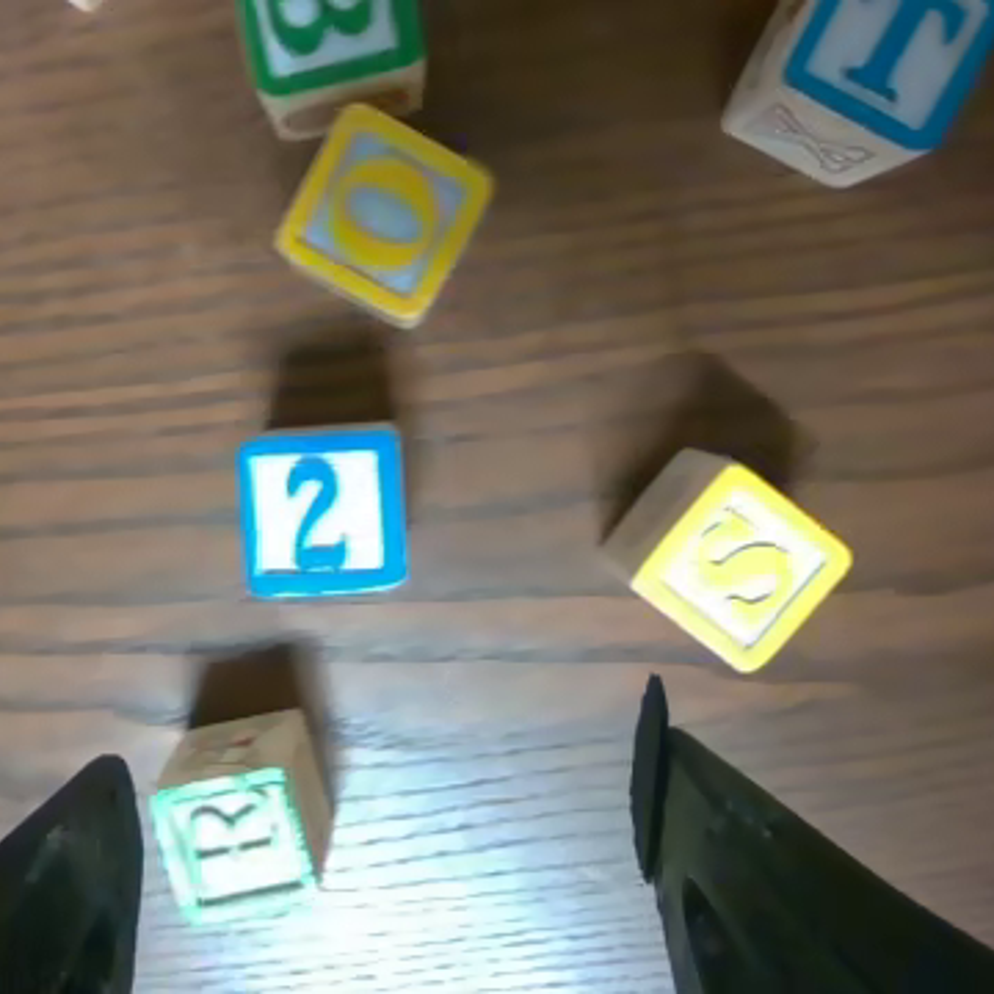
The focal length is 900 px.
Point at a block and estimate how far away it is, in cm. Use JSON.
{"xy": [387, 208], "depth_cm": 15.8}
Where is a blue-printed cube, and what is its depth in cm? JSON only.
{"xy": [318, 479], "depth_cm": 16.6}
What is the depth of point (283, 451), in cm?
16.5
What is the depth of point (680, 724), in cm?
20.0
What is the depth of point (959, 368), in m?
0.188
